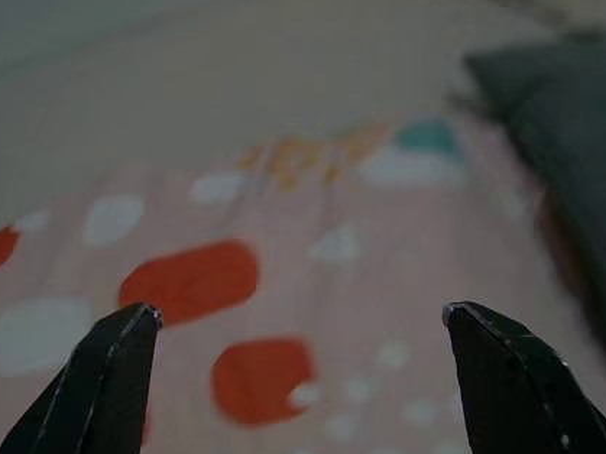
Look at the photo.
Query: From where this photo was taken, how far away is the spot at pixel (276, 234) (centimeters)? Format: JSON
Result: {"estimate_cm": 32.4}
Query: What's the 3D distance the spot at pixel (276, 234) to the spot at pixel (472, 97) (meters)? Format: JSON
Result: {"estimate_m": 0.419}
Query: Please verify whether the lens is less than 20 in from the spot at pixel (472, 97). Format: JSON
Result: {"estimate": false}
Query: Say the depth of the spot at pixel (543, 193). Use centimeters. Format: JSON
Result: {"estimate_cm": 44.6}
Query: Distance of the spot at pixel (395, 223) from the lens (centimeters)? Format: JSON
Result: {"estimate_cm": 33.0}
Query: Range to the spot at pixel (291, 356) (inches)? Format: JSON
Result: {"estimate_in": 10.8}
